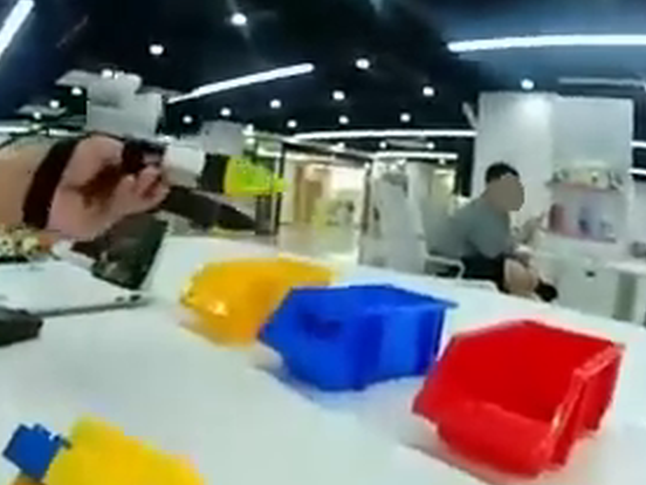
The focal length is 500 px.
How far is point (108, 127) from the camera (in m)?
0.39
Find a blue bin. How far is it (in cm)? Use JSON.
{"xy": [345, 338], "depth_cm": 42.9}
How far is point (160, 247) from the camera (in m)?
0.69
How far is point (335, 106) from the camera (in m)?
4.75
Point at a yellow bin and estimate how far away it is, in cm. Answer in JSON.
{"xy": [235, 296], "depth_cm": 57.4}
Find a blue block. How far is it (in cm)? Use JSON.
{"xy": [31, 448], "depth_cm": 19.1}
